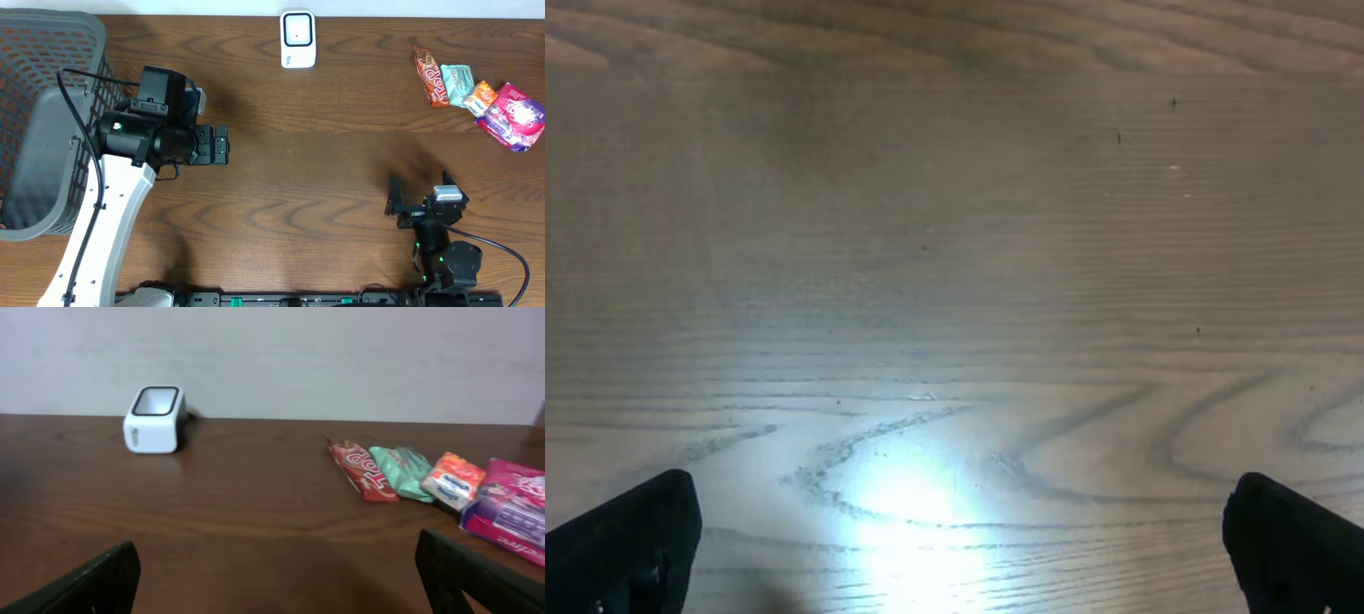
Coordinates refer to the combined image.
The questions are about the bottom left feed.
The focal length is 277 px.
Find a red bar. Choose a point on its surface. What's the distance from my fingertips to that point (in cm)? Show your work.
Where the fingertips would meet: pixel (269, 560), depth ≈ 9.5 cm
Red bar: pixel (362, 469), depth ≈ 40.6 cm
Forward = object depth − fingertip depth = 40.6 − 9.5 = 31.1 cm
Right of the fingertips ≈ 13.6 cm
Down from the fingertips ≈ -2.0 cm
Total distance = √(forward² + right² + down²) = √(31.1² + 13.6² + (-2.0)²) = 34.0 cm
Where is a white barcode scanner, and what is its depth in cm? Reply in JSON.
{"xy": [155, 419], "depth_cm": 45.7}
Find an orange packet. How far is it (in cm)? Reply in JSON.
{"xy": [453, 480], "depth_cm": 33.2}
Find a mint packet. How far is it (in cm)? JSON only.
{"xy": [404, 471], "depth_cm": 39.1}
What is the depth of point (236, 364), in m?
0.57
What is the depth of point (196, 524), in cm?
34.1
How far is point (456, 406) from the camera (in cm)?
59.8
